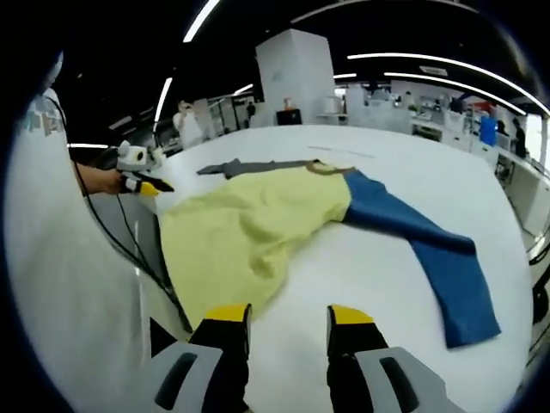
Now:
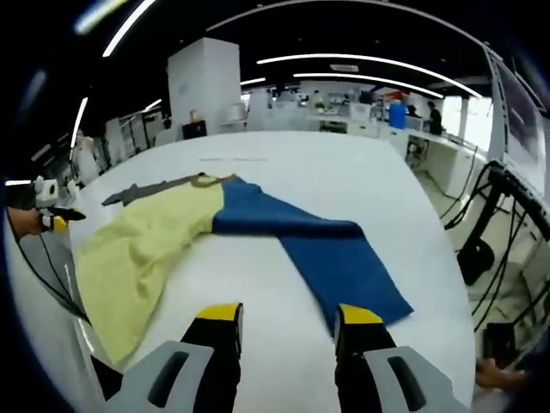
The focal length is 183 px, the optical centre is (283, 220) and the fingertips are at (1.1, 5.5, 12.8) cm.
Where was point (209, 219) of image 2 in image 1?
[343, 208]
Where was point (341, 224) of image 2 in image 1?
[462, 240]
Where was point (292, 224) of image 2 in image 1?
[422, 230]
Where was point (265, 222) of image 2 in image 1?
[398, 222]
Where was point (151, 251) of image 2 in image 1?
[279, 229]
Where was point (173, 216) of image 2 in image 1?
[295, 197]
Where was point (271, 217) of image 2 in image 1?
[403, 218]
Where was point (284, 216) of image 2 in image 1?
[413, 220]
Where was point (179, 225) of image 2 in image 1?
[307, 208]
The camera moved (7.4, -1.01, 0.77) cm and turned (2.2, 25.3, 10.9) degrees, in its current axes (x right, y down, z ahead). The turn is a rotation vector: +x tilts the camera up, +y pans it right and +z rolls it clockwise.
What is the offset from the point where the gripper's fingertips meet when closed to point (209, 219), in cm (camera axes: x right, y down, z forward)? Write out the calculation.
Match in image 1: (343, 208)
Lens distortion: too large to triangulate
Estimated depth ≈ 24.8 cm
Right of the camera ≈ -10.7 cm
Down from the camera ≈ -0.1 cm
From the fingertips = (right, down, depth) - fingertips = (-10.7, -0.1, 24.8) - (1.1, 5.5, 12.8) = (-11.8, -5.6, 12.0) cm
Would closing now pinch that exact spot? no
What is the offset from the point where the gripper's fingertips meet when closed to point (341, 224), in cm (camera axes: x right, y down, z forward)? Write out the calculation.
Match in image 1: (462, 240)
Lens distortion: too large to triangulate
Estimated depth ≈ 23.3 cm
Right of the camera ≈ 7.7 cm
Down from the camera ≈ 0.6 cm
From the fingertips = (right, down, depth) - fingertips = (7.7, 0.6, 23.3) - (1.1, 5.5, 12.8) = (6.6, -4.9, 10.5) cm
Would closing now pinch that exact spot? no
